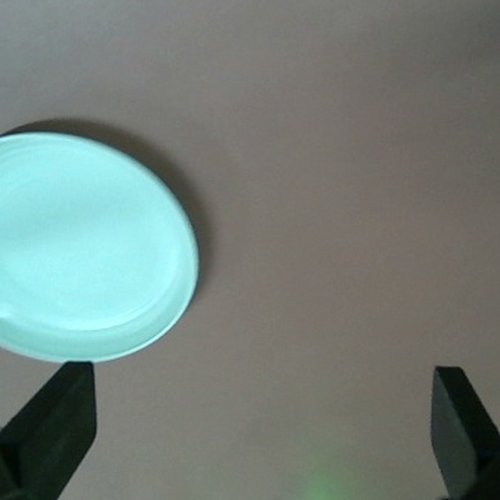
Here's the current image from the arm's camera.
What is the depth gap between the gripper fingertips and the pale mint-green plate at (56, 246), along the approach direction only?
About 10.7 inches, forward only.

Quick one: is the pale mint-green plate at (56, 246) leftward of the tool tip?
Yes.

